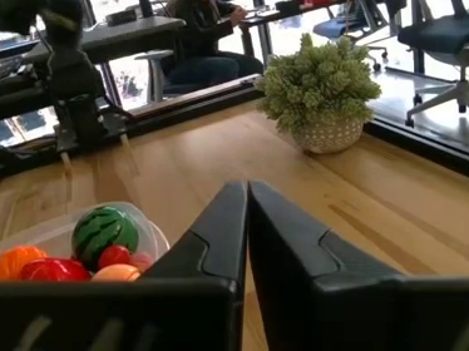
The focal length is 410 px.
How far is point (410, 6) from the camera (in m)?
2.753
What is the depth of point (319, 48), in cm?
49.0
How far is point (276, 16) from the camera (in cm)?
272.7
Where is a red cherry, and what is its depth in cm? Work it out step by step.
Location: (115, 256)
Opposite edges: (99, 258), (129, 253)
Apparent size = sqrt((129 - 99)^2 + (258 - 253)^2) = 30 px
Physical size ≈ 2.5 cm
Distance from the camera = focal length * physical size / apparent size = 410 * 2.5 / 30 = 34.2 cm
